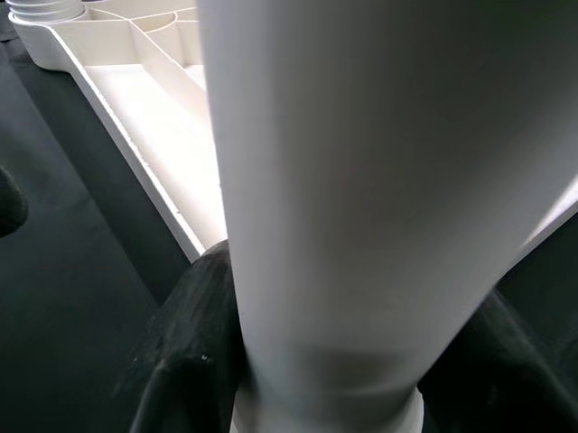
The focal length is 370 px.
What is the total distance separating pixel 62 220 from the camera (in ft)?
0.668

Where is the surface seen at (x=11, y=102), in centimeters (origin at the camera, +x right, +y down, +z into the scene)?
(-22.1, -8.7, 28.8)

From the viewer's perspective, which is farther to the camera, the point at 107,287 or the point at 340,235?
the point at 107,287

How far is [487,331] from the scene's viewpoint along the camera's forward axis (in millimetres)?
60

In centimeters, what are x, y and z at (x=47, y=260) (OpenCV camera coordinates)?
(-12.2, 2.4, 18.2)

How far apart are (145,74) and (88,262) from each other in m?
0.191

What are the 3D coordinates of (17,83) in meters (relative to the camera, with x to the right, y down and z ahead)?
(-0.231, -0.109, 0.308)

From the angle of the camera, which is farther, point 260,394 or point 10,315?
point 10,315

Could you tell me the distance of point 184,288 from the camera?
6.5 cm

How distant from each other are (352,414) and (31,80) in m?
0.374

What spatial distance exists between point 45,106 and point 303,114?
12.53 inches

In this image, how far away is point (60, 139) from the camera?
259 mm

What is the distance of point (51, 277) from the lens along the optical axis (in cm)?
17.5

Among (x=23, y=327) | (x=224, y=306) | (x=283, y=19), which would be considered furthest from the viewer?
(x=23, y=327)

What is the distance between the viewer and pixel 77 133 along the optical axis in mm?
265

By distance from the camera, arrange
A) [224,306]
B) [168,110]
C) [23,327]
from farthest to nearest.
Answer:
1. [168,110]
2. [23,327]
3. [224,306]

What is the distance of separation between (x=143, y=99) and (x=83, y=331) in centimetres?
18.8

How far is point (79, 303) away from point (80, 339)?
1.8 centimetres

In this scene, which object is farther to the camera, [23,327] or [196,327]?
[23,327]

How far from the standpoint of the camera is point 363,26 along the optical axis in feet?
0.127

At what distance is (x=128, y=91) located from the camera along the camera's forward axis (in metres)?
0.289

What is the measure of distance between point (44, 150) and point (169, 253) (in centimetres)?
13.6

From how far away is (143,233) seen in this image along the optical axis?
0.659 ft
